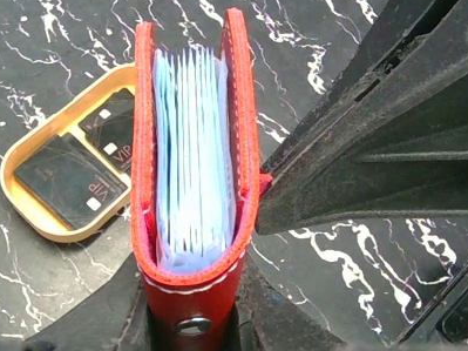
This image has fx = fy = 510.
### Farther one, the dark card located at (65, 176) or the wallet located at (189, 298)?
dark card

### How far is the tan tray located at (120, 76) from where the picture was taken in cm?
51.7

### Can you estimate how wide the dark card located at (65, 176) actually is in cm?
8.2

